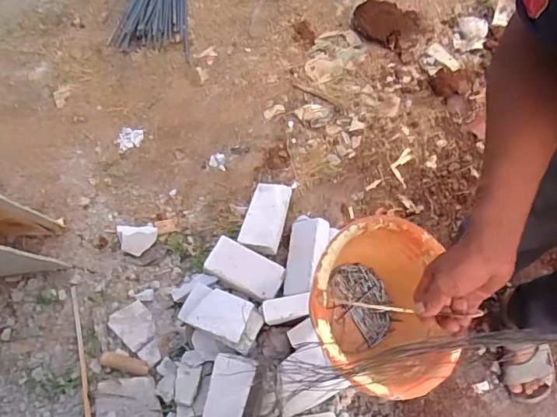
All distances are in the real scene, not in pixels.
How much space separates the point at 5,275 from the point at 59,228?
18.8cm

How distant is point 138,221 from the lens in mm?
1381

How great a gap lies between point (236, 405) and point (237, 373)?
0.235 feet

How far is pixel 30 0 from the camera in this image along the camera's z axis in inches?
69.41

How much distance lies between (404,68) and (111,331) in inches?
45.79

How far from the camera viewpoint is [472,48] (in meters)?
1.51

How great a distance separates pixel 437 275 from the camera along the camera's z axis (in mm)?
523

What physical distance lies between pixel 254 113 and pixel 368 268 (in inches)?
29.64

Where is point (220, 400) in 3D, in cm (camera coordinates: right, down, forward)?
(-13.2, 43.6, 108.6)

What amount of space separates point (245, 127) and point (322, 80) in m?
0.28

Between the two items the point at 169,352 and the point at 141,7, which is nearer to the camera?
the point at 169,352

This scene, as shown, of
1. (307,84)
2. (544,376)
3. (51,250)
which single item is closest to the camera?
(544,376)

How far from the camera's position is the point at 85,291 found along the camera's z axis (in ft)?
4.30

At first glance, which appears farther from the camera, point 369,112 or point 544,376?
point 369,112

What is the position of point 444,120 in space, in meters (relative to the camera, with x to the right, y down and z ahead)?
(0.497, -0.264, 1.430)

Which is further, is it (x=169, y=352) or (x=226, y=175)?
(x=226, y=175)

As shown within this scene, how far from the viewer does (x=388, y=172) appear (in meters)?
1.37

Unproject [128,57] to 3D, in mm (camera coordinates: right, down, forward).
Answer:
(-475, -480, 1516)

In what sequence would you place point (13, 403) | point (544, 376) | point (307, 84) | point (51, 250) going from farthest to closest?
point (307, 84) → point (51, 250) → point (13, 403) → point (544, 376)

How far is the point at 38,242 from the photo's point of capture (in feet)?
4.44

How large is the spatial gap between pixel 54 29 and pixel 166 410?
50.17 inches

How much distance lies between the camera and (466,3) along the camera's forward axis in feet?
5.11

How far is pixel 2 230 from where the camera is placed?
1.28m
